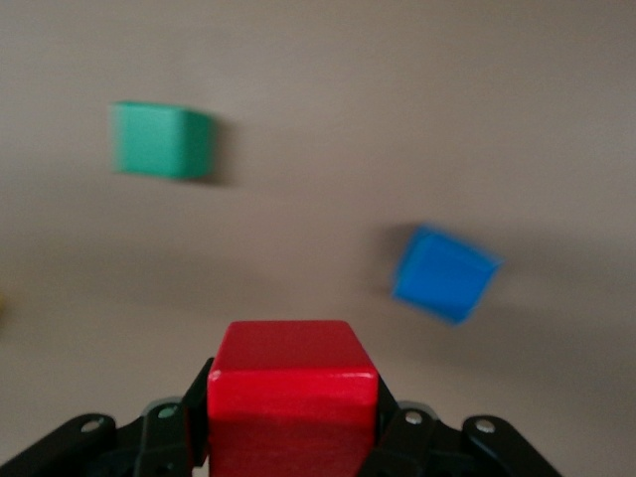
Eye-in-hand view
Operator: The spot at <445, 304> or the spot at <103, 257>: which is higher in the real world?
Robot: the spot at <445, 304>
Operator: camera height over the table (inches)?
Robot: 11.8 inches
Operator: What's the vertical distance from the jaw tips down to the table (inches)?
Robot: 6.2 inches
